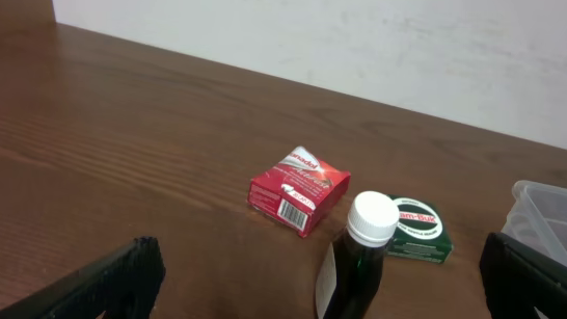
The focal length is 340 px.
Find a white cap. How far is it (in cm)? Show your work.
Location: (375, 211)
Edge pixels: (364, 244), (381, 193)
Size in the image = √((381 - 364)² + (244 - 193)²) = 54 px
Real size ≈ 3.4 cm
Depth = focal length × real size / size in the image = 340 × 3.4 / 54 = 21.4 cm
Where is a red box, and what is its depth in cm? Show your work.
Location: (296, 190)
Edge pixels: (269, 169), (331, 208)
Size in the image = √((331 - 269)² + (208 - 169)²) = 73 px
Real size ≈ 7.3 cm
Depth = focal length × real size / size in the image = 340 × 7.3 / 73 = 34.0 cm
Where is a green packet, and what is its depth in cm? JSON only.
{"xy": [421, 241], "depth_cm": 31.4}
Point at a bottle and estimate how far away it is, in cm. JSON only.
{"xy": [351, 268], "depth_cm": 21.4}
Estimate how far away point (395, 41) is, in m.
0.562
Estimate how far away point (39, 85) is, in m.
0.443
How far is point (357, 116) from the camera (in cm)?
55.8
